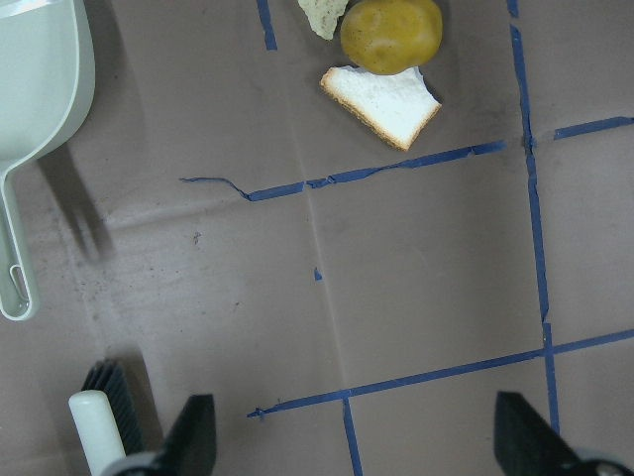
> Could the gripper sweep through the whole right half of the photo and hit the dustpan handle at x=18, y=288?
no
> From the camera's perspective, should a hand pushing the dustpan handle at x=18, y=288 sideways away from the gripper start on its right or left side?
right
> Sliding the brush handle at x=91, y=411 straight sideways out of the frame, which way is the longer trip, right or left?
right
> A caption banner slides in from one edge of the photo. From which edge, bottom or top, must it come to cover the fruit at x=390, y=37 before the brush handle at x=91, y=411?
top
